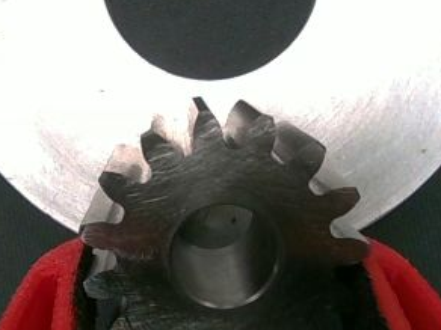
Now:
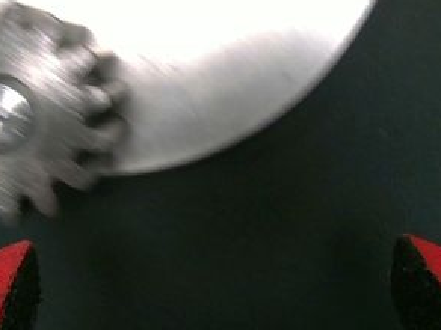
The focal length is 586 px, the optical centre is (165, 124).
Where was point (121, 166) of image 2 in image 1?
hidden
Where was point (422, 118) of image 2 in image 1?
out of view
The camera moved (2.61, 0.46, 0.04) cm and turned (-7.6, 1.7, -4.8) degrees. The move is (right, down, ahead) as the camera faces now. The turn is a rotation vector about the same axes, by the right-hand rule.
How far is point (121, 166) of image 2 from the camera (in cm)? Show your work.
In image 1: hidden, so can't triangulate
Estimated depth ≈ 13.6 cm
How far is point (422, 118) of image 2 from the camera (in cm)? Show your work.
In image 1: out of view, so can't triangulate
Estimated depth ≈ 13.6 cm
